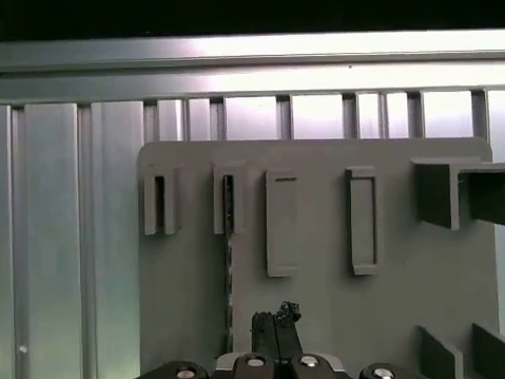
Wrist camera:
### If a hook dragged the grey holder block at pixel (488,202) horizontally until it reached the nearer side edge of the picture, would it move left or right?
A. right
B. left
A

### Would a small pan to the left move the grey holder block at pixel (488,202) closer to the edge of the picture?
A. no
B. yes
B

